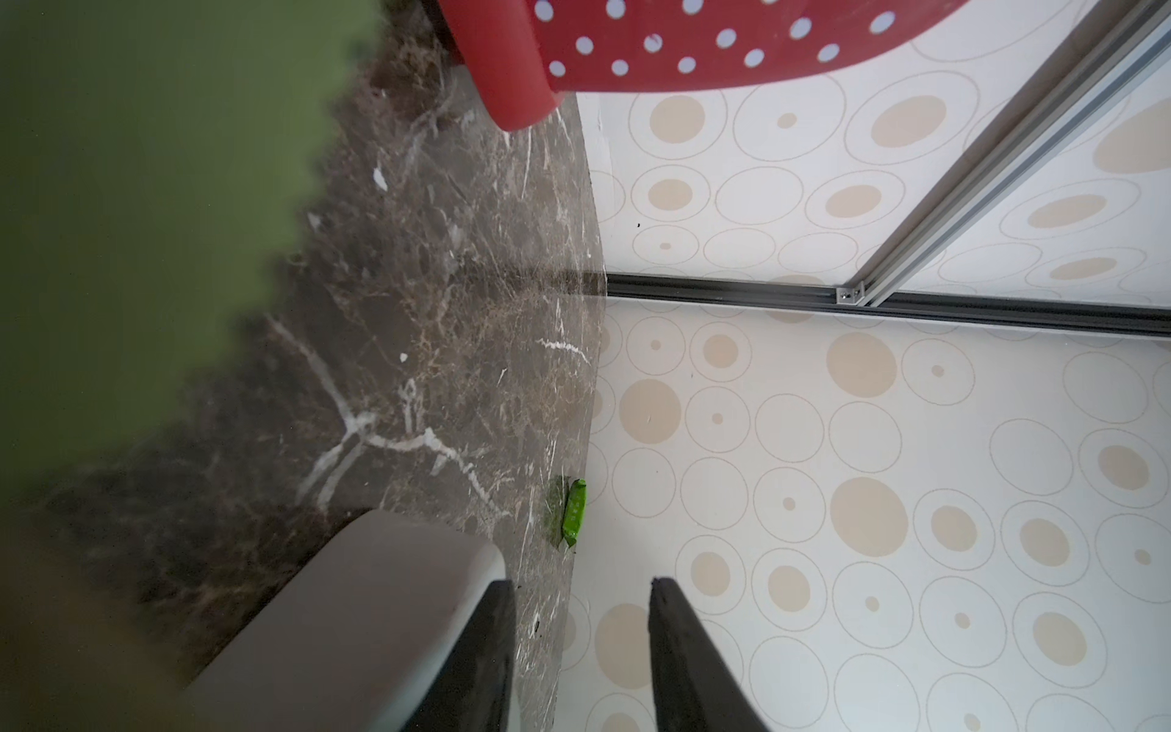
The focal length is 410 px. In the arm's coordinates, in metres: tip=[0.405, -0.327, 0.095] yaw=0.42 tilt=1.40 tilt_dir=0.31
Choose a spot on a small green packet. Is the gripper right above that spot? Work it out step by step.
Small green packet: pixel (575, 504)
Going straight down, the gripper lands at: (278, 543)
Gap right in the image ~ 0.261 m
Gap up in the image ~ -0.297 m, after correcting for the viewing angle (in raw pixels, the point is above the landing spot)
Image right, in the arm's axes = (cos(yaw), sin(yaw)) = (cos(0.42), sin(0.42)) = (0.913, 0.408)
Image up, in the arm's axes = (-sin(yaw), cos(yaw)) = (-0.408, 0.913)
Move = gap right * image right + gap up * image up = 0.261 * (0.913, 0.408) + (-0.297) * (-0.408, 0.913) = (0.359, -0.165) m
Goal = tip + move = (0.405, -0.327) + (0.359, -0.165) = (0.764, -0.492) m
Length of the move = sqrt(0.359**2 + (-0.165)**2) = 0.395 m
Lined up (within 0.02 m)? 0.395 >= 0.02, so no
